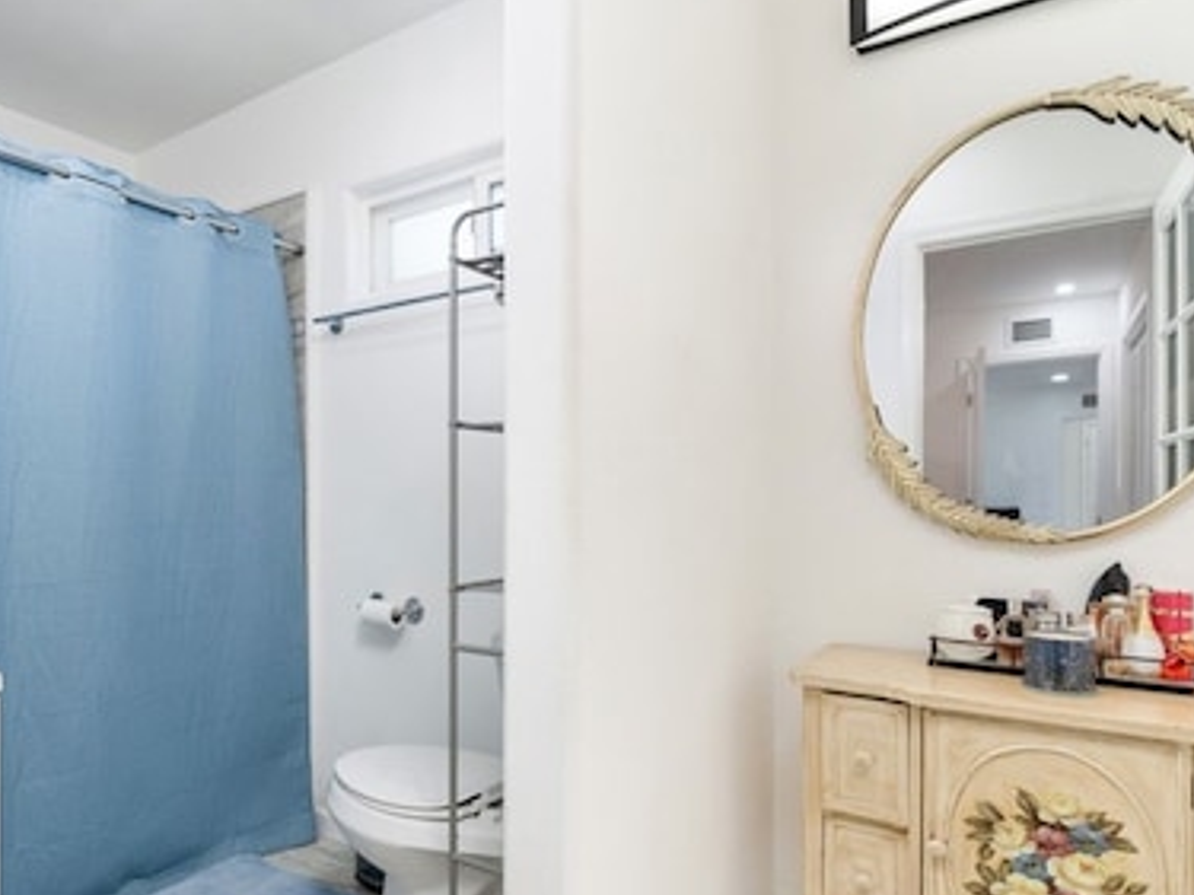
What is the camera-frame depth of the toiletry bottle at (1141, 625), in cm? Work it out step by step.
Opposite edges: (1147, 587), (1139, 673)
Actual size parallel to the image plane ≈ 13.7 cm
Apparent size = sqrt((1147 - 1139)^2 + (673 - 587)^2) = 86 px
Focal length ≈ 770 px
Depth = focal length * actual size / apparent size = 770 * 13.7 / 86 = 122.7 cm
